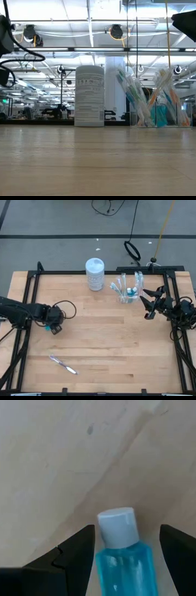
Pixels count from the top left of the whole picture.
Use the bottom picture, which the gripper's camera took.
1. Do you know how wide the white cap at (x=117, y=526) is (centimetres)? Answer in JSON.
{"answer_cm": 2.3}
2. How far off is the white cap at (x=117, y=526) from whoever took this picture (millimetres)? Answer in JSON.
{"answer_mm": 106}
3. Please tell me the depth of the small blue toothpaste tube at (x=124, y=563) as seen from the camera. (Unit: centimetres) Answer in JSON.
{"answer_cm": 10.8}
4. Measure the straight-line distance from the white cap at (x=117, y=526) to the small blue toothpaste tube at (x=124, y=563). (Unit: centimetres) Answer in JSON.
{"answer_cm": 2.3}
